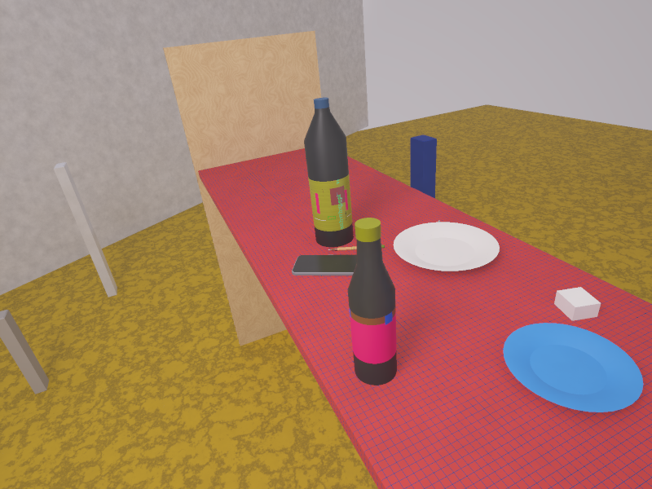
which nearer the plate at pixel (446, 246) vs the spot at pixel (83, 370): plate at pixel (446, 246)
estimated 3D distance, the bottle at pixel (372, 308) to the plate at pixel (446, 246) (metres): 0.421
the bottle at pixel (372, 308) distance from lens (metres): 0.495
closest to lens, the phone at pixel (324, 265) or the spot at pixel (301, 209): phone at pixel (324, 265)
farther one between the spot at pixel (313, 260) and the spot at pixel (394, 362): spot at pixel (313, 260)
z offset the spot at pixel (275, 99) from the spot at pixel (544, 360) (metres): 1.003
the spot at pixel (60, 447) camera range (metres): 1.555
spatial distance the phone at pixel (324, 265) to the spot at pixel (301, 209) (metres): 0.330
